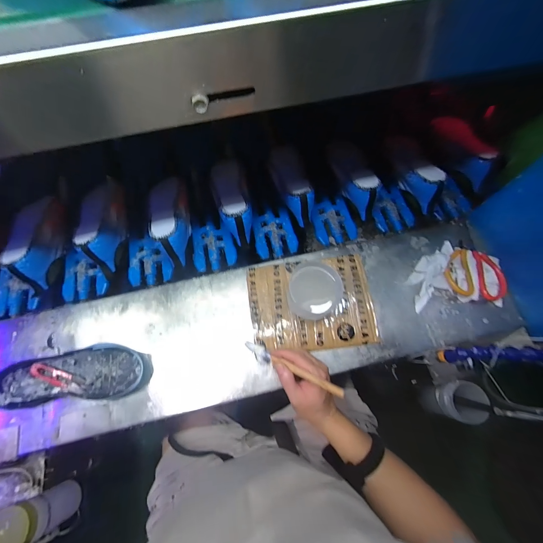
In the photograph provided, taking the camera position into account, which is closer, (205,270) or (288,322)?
(288,322)

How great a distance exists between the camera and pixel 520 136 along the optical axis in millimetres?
487

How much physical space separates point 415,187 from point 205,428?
70.8 centimetres

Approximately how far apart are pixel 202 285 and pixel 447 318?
1.596 feet

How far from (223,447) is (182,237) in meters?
0.444

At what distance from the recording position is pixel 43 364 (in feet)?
1.545

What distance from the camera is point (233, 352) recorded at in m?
0.496

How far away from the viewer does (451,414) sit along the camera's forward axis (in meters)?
0.521

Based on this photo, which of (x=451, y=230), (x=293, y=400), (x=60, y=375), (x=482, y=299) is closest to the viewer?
(x=293, y=400)

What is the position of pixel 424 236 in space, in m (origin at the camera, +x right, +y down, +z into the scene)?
(0.335, -0.076, 0.585)

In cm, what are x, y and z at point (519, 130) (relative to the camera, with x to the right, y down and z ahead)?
(45.6, -25.9, 49.1)

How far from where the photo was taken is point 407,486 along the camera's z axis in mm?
371

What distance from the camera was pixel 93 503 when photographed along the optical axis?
977 mm

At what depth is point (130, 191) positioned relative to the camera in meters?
0.647

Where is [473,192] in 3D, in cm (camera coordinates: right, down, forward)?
(49.0, -19.2, 64.7)

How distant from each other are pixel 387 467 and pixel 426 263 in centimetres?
36.4

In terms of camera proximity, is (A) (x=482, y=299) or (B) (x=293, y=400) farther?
(A) (x=482, y=299)

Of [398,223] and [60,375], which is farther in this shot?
[398,223]

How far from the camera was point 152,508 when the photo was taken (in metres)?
0.538

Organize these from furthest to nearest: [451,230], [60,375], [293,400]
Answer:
[451,230]
[60,375]
[293,400]

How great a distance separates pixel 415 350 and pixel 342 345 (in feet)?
0.473

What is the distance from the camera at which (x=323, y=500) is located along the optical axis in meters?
0.310

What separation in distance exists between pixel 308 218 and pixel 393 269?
0.209 m
